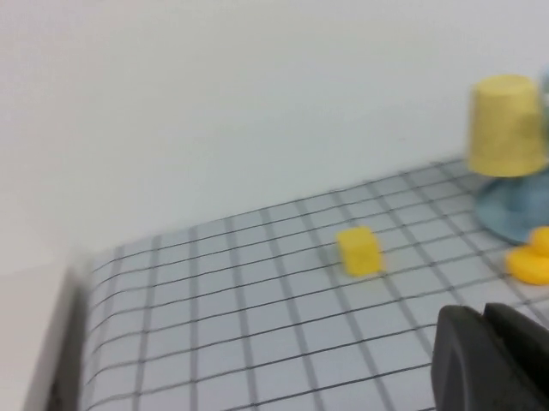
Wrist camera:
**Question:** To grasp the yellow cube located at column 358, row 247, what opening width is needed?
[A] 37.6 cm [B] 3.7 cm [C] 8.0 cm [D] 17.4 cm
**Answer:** B

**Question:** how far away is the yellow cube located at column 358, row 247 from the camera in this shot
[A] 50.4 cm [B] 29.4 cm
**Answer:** A

